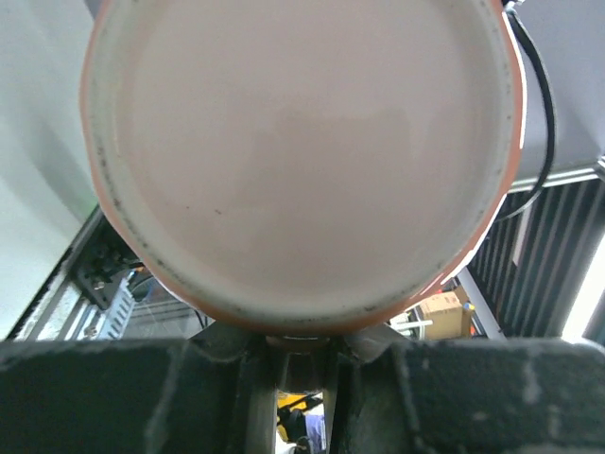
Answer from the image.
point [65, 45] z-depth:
47 centimeters
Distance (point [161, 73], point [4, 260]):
37 centimeters
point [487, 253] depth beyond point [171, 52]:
361 centimeters
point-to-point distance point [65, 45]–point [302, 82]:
56 centimeters
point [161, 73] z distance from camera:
6 centimeters
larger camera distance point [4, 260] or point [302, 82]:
point [4, 260]
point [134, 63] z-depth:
6 centimeters
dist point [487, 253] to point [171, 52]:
406 centimeters
